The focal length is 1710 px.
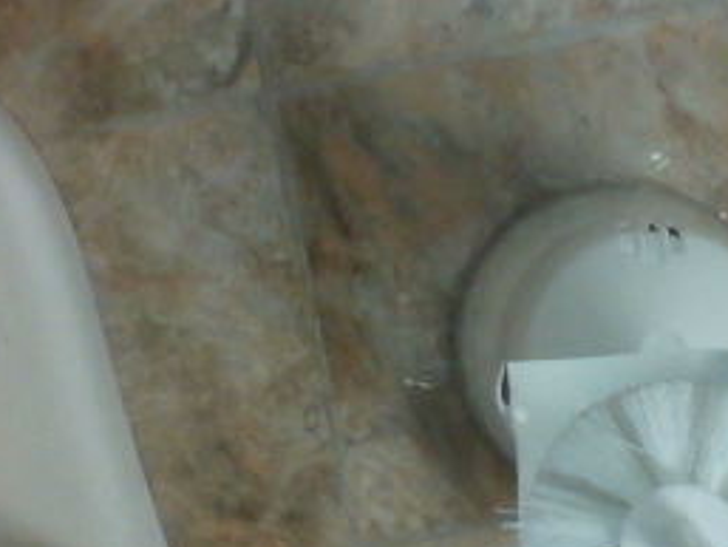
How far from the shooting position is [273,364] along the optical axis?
0.77 meters

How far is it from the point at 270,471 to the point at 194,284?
9.0 cm

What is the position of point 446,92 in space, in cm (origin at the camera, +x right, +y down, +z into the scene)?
(3.7, -8.2, 77.1)

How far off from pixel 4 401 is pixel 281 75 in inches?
7.45

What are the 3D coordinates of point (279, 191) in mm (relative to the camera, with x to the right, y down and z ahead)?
(-38, -37, 774)

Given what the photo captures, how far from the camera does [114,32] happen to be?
0.78 metres

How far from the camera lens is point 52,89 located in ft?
2.57

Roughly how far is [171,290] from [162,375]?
1.50 inches

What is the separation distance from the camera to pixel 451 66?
2.530 ft

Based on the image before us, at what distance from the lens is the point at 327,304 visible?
76.9 cm

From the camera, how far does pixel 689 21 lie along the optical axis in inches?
30.12

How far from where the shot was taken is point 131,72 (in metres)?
0.78

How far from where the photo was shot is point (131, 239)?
777 mm

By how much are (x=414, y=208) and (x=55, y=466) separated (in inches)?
7.66
